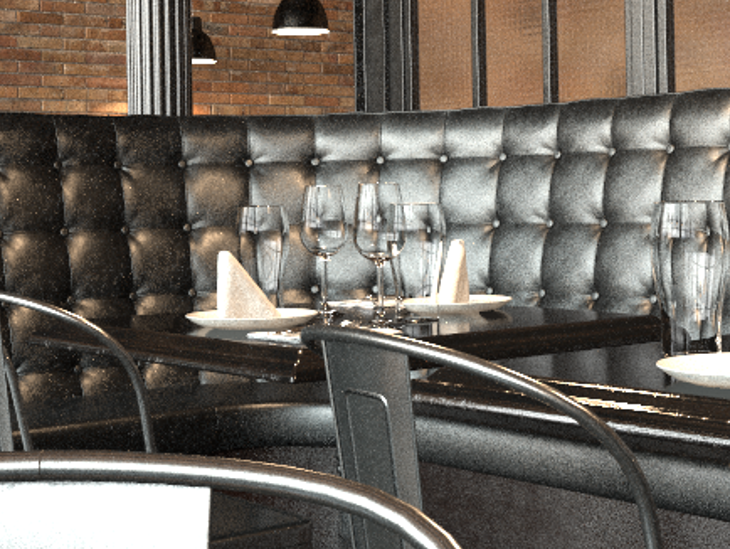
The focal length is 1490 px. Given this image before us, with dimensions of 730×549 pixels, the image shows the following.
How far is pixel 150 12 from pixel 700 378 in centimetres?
312

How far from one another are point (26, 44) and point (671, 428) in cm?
743

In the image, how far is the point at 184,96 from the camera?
454 centimetres

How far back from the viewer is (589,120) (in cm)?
362

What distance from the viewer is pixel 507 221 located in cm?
379

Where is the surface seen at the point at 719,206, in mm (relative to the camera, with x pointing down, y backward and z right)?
(-90, -1968, 469)

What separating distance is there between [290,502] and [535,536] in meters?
0.72

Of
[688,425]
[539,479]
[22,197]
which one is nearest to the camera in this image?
[688,425]

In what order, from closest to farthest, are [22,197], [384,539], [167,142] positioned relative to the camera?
[384,539], [22,197], [167,142]

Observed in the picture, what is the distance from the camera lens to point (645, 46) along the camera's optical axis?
4023 millimetres

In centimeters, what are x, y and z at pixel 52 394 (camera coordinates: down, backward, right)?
(29, -368, -76)

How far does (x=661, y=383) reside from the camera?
174 centimetres

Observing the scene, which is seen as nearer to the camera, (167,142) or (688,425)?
(688,425)

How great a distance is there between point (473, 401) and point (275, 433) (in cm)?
171

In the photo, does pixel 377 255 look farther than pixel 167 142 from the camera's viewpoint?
No

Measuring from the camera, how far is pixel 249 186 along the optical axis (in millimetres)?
4024

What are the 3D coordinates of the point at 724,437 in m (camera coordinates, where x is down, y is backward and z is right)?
(0.17, -1.54, 0.37)

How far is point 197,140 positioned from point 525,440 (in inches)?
56.7

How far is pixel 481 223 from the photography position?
3.84m

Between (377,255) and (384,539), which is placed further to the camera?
(377,255)

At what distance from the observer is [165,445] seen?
3374 mm

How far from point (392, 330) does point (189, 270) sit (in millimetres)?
1627

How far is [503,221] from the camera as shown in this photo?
12.5ft
